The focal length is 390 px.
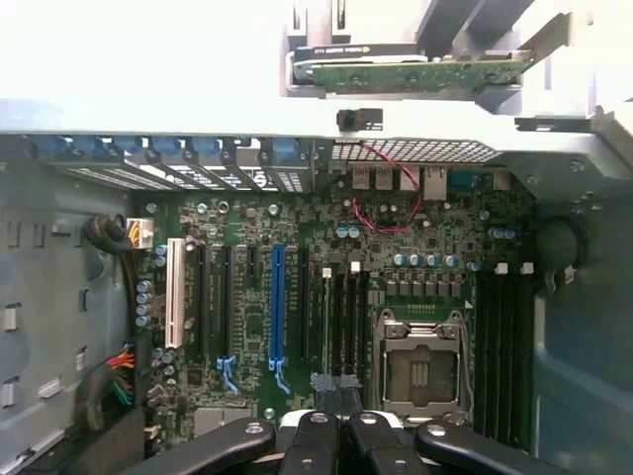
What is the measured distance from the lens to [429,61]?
257mm

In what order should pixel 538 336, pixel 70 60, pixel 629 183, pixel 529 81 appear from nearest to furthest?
pixel 629 183 → pixel 529 81 → pixel 538 336 → pixel 70 60

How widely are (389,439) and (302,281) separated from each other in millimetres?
224

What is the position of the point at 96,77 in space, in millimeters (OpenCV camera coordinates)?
(-189, -141, 332)

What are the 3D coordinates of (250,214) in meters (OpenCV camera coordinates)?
(-0.053, -0.023, 0.317)

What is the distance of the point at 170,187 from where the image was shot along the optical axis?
0.985 ft

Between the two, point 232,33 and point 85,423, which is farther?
point 232,33

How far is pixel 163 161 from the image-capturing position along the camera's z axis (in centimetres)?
21.3

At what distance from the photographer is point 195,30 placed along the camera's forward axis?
33.1 centimetres

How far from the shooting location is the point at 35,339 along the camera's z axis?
21.5cm

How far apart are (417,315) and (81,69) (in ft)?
1.158

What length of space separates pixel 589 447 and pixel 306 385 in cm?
19.7

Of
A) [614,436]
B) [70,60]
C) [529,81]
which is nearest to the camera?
[614,436]

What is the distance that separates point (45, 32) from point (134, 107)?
0.853 ft

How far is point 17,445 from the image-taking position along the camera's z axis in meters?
0.204

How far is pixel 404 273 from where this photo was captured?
316mm

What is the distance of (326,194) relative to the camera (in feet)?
1.044

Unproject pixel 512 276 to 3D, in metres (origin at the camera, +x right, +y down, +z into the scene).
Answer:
(0.159, 0.028, 0.312)

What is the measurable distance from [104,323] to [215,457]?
0.247 metres

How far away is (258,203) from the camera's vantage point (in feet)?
1.046

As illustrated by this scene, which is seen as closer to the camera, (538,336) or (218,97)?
(218,97)

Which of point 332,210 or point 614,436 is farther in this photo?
point 332,210

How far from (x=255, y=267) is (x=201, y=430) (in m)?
0.137
